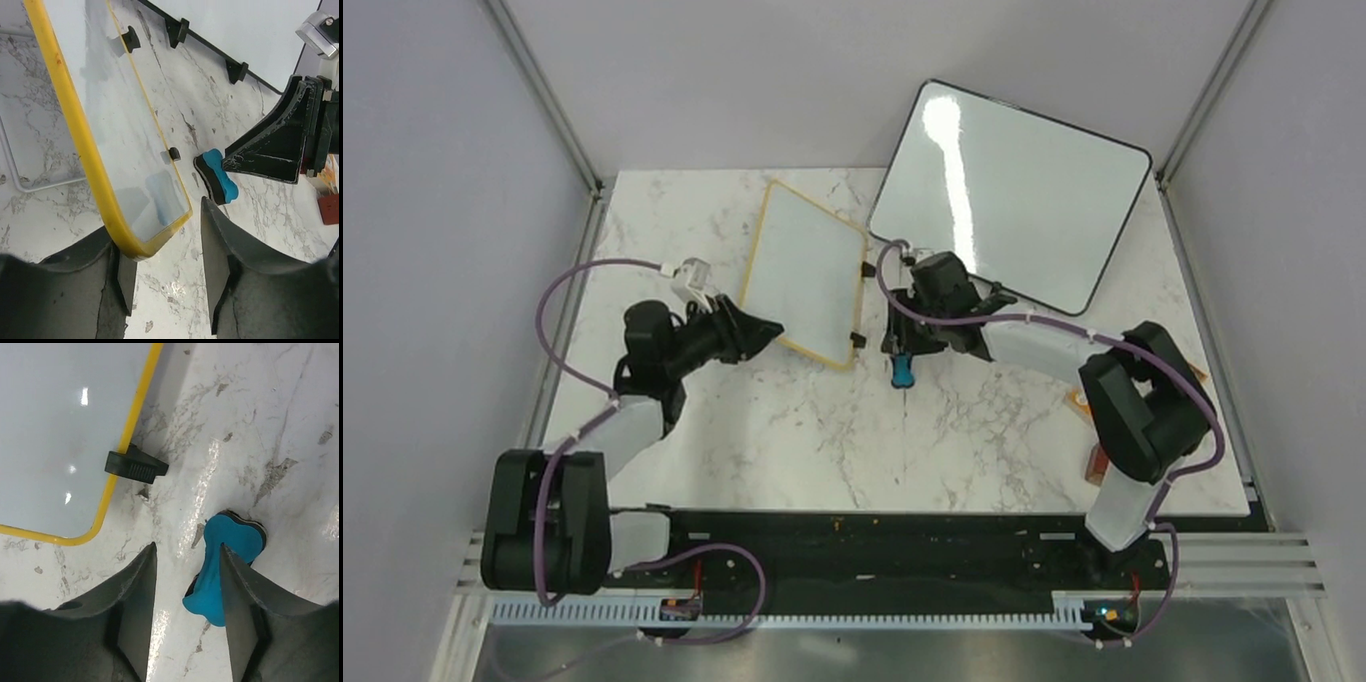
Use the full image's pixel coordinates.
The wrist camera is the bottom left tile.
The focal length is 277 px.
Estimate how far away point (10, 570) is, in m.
0.287
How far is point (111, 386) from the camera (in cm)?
15.4
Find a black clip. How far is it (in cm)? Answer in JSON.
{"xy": [136, 465], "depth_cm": 16.9}
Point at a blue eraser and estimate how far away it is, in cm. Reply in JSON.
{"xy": [239, 535], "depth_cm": 16.9}
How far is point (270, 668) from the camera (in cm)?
6.2
